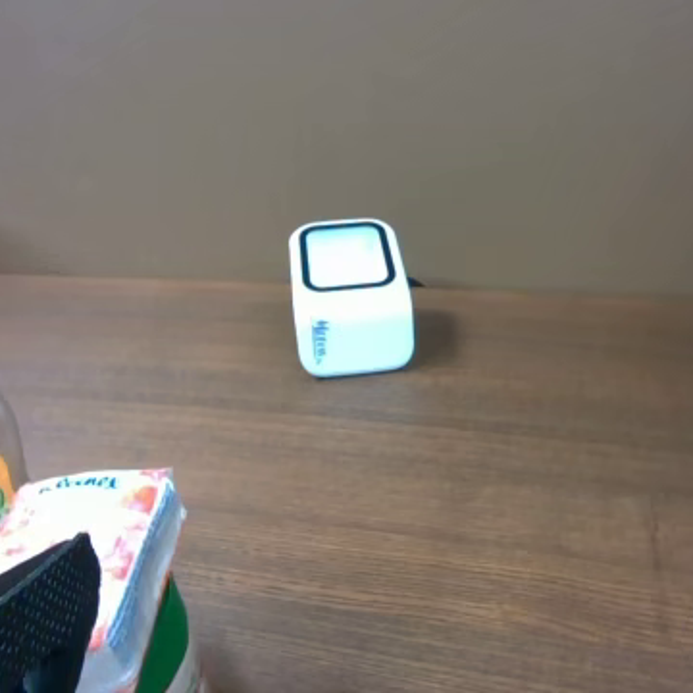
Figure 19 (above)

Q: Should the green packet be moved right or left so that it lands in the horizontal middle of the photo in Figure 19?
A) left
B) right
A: B)
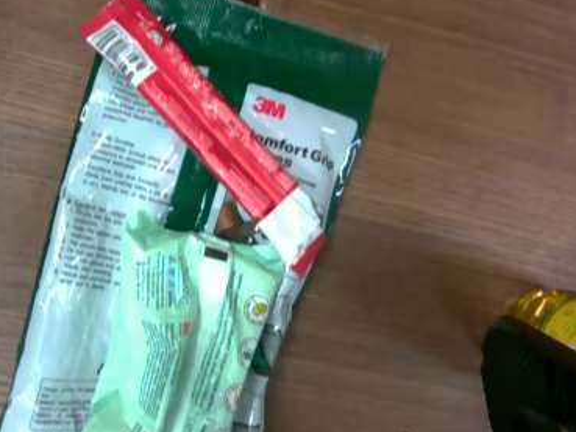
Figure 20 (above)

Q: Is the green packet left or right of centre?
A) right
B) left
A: B)
